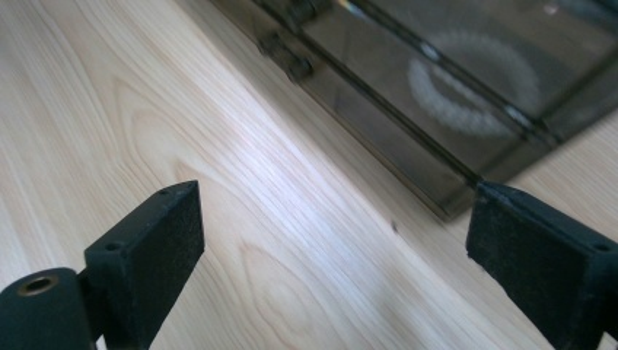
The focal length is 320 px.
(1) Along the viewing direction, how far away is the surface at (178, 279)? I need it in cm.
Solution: 8.2 centimetres
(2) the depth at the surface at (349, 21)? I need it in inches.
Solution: 4.7 inches
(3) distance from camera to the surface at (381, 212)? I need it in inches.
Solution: 6.0 inches
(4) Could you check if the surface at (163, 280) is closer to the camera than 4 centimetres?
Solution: no
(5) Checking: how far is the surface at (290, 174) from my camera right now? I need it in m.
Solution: 0.160 metres
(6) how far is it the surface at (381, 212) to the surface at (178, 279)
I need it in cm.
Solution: 9.9 centimetres
